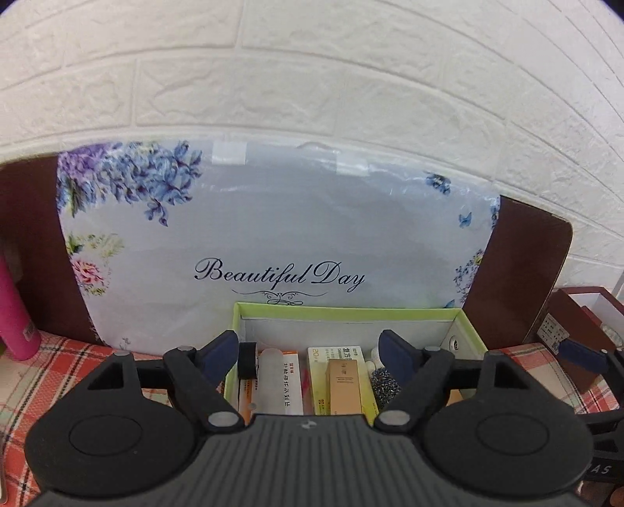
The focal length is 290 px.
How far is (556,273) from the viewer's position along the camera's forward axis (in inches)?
13.68

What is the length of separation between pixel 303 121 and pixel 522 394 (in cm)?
25.2

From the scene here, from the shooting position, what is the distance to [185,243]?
256mm

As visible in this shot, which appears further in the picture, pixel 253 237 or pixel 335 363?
pixel 335 363

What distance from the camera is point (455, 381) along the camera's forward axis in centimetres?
8.5

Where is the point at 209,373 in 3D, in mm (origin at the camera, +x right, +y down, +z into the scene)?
(-39, 43, 105)

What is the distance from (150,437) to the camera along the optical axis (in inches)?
1.92

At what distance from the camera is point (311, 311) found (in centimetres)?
30.8

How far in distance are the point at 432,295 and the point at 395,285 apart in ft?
0.18

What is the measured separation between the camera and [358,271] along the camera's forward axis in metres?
0.29

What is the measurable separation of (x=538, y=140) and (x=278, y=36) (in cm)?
33.3

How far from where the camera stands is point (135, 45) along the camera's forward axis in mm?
174

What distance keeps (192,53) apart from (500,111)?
0.33 meters

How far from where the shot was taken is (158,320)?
30.0 cm

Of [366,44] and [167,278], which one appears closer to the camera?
[366,44]

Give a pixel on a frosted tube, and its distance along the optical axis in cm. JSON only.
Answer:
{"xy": [273, 380], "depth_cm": 29.3}

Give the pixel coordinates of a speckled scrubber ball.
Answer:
(383, 380)

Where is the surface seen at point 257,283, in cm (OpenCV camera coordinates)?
(-5.0, 1.9, 28.8)

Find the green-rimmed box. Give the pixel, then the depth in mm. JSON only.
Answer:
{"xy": [351, 311], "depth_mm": 313}

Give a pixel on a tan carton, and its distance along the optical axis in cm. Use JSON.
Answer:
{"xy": [344, 384], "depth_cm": 26.8}
